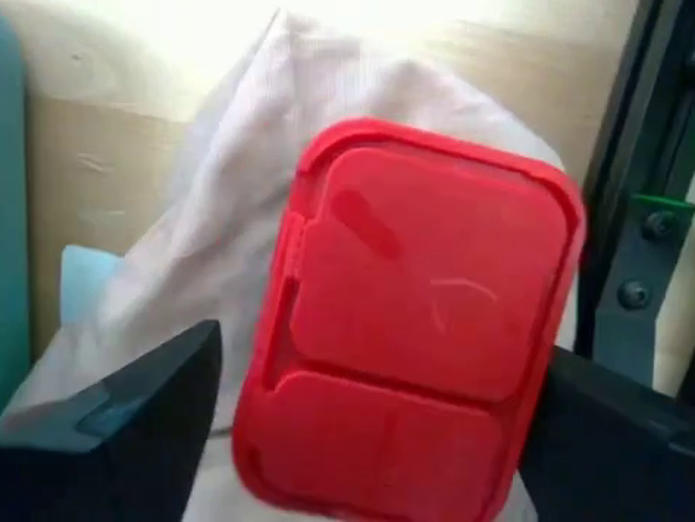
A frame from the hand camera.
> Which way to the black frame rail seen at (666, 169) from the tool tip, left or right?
right
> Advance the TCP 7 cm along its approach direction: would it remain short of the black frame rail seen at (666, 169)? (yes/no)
no
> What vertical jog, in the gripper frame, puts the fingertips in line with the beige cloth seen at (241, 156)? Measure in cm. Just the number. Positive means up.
3.3
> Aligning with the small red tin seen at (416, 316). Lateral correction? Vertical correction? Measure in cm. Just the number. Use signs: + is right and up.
(0.6, 1.9)
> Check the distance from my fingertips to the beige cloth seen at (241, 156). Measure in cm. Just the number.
7.3
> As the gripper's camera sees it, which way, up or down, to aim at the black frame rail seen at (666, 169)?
up
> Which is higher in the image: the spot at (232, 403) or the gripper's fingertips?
the gripper's fingertips
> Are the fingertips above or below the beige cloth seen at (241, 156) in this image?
below
